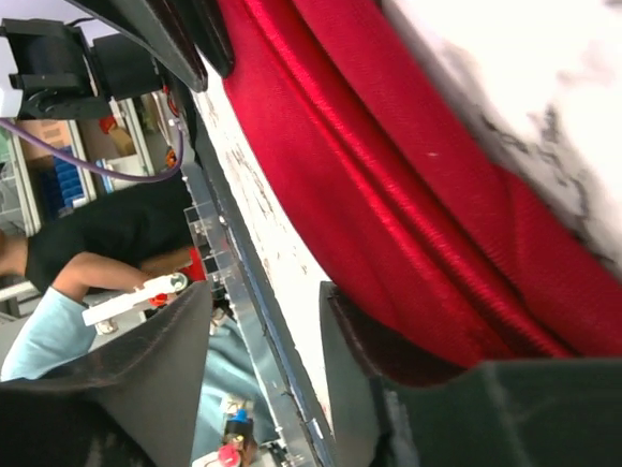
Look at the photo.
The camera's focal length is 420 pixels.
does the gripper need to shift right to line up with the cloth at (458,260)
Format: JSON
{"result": true}
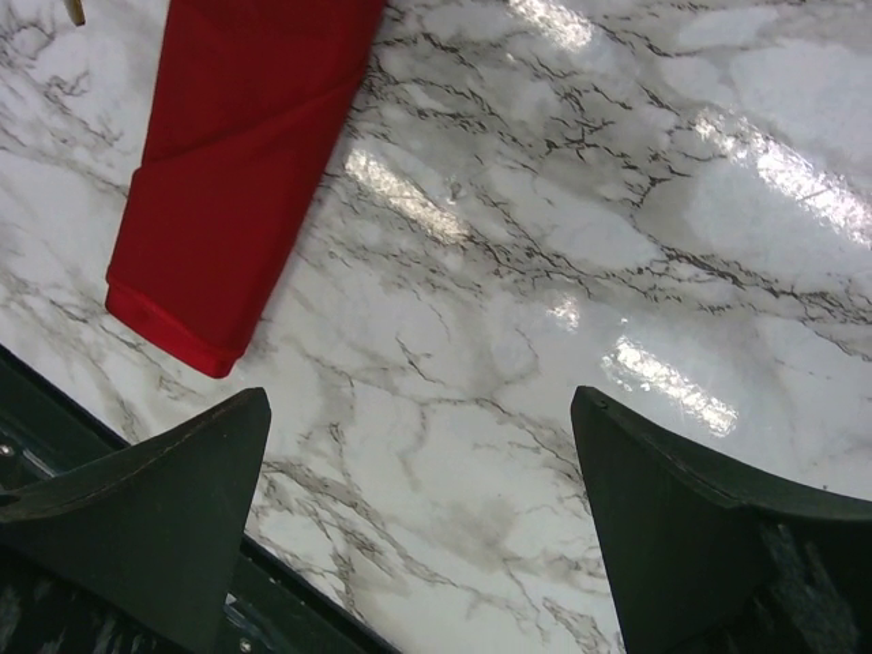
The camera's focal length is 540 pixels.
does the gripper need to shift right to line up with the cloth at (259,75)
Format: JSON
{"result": false}
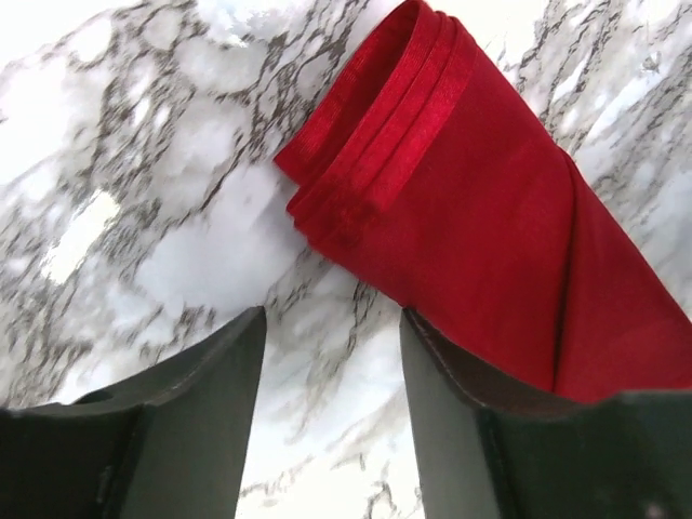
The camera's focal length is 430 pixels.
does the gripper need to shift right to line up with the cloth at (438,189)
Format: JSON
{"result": true}
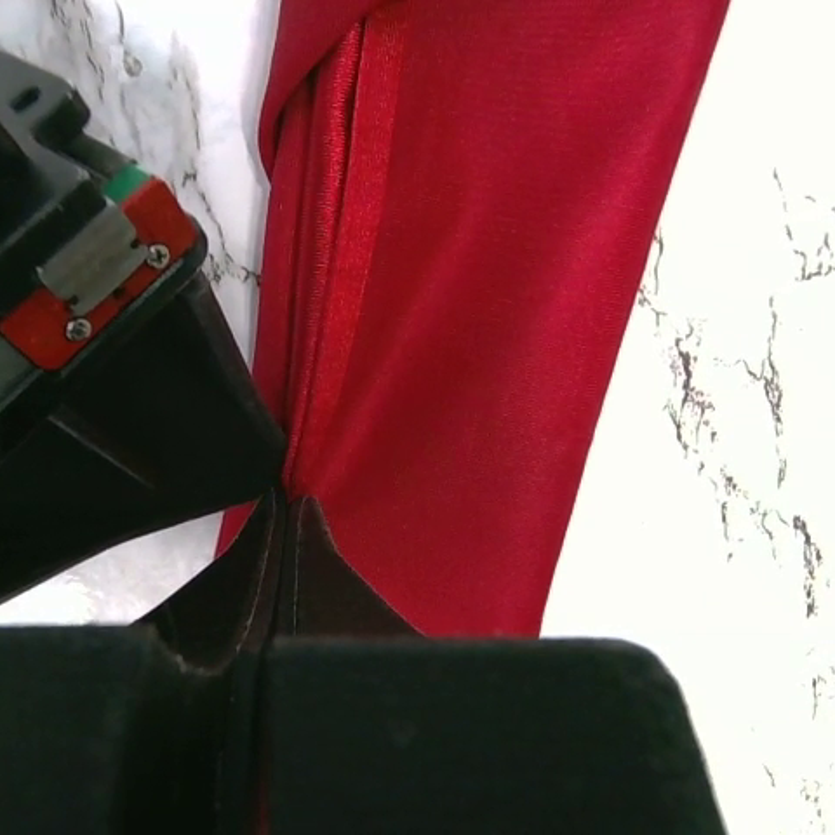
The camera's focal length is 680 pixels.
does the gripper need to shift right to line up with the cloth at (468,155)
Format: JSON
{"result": true}
